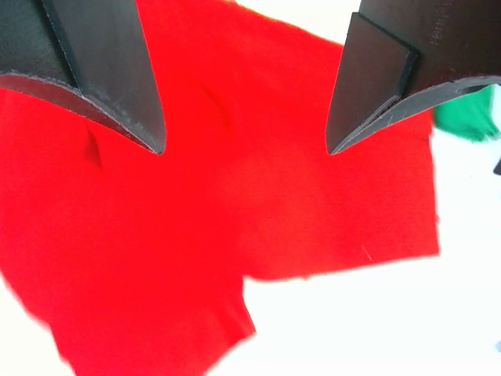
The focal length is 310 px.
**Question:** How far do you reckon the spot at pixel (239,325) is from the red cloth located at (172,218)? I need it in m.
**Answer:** 0.140 meters

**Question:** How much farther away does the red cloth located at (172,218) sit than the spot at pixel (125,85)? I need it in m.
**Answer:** It's 0.199 meters farther away.

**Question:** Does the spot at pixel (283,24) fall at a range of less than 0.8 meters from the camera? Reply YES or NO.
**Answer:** YES

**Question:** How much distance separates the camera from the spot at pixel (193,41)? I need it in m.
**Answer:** About 0.329 meters.

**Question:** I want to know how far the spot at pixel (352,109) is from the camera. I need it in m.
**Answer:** Roughly 0.111 meters.

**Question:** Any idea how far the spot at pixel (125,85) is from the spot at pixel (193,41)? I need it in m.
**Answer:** Straight line: 0.259 meters.

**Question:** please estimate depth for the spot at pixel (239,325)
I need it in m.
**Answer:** About 0.332 meters.

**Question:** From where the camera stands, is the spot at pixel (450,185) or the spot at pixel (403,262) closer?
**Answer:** The spot at pixel (403,262) is in front.

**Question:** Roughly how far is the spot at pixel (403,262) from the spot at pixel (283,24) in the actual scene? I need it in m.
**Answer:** Estimated: 0.393 meters.

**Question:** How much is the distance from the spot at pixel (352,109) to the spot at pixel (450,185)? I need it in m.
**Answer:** Looks like 0.561 meters.

